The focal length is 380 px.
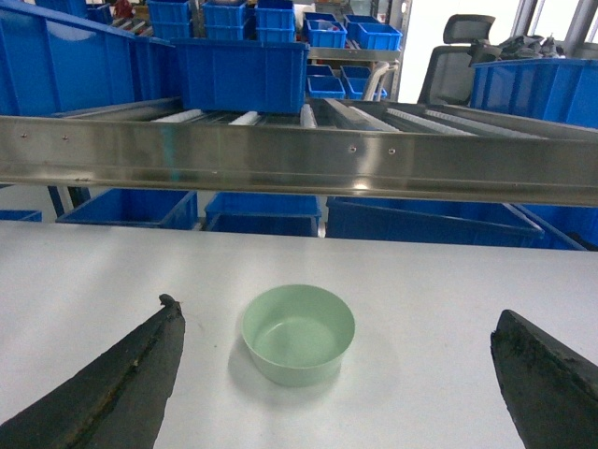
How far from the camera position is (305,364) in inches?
15.84

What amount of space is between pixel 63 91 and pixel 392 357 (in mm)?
699

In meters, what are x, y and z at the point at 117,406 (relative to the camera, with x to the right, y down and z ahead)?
(-0.036, 0.032, 0.069)

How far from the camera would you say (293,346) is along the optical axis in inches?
16.61

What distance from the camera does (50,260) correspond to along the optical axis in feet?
1.77

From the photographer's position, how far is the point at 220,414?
0.35m

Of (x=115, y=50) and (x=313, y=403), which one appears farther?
(x=115, y=50)

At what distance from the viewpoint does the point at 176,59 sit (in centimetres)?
107.2

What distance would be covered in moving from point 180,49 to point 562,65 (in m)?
0.96

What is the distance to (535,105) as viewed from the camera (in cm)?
102.5

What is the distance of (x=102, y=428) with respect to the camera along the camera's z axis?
0.216ft

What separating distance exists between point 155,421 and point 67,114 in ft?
2.37

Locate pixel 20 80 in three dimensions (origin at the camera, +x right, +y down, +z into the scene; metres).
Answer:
(-0.435, -0.230, 0.558)

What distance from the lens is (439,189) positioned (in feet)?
1.94

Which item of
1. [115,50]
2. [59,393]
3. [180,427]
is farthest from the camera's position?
[115,50]

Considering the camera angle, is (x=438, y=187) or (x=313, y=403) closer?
(x=313, y=403)

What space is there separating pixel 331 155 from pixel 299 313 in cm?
24.0

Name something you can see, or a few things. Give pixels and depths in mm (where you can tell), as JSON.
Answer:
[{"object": "green bowl", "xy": [299, 333], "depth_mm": 439}, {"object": "office chair", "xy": [455, 56]}]
